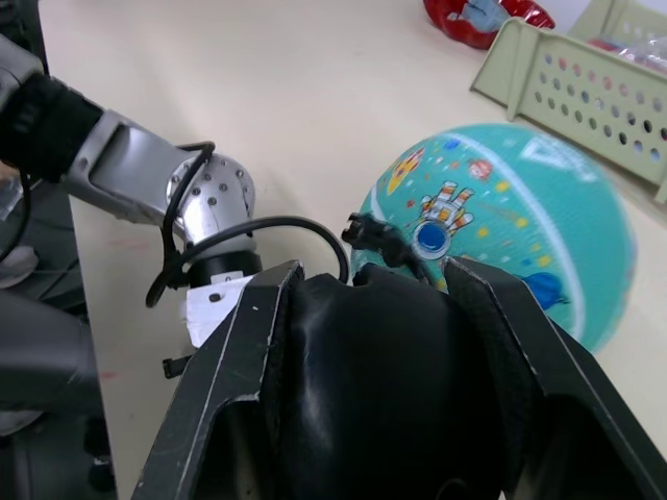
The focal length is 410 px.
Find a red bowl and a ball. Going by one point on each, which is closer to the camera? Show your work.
Red bowl: pixel (460, 30), depth ≈ 66.6 cm
Ball: pixel (503, 197), depth ≈ 20.9 cm
Comparison: 20.9 < 66.6
Answer: ball
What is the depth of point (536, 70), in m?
0.496
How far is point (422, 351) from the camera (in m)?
0.072
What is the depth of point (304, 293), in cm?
8.4
